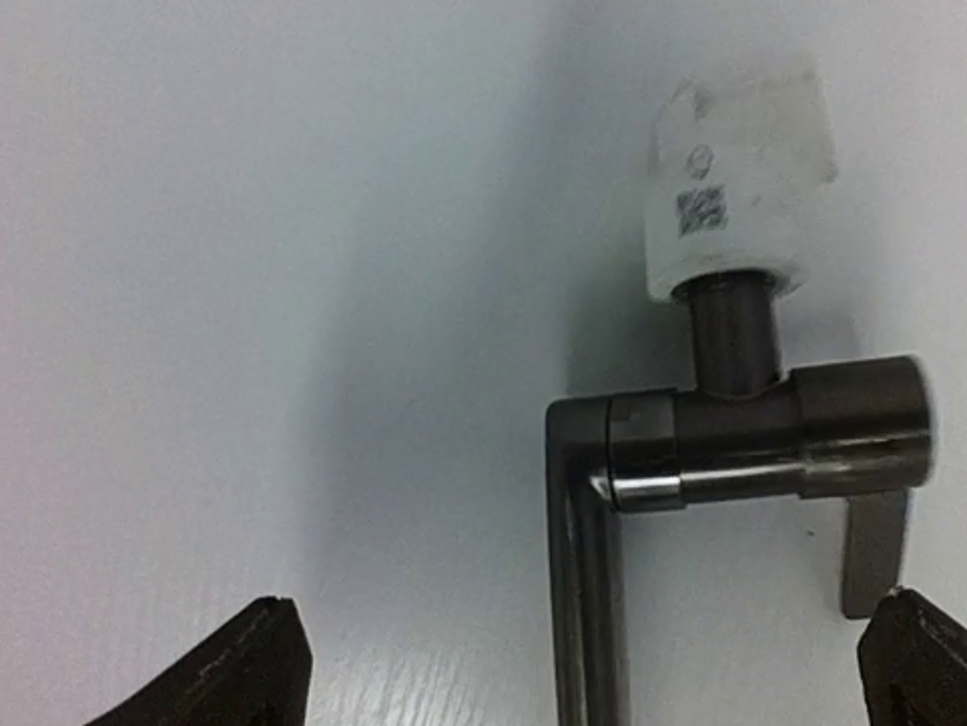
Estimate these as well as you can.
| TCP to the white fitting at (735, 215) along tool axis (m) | 0.070 |
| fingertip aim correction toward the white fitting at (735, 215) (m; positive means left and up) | [-0.029, 0.041] |
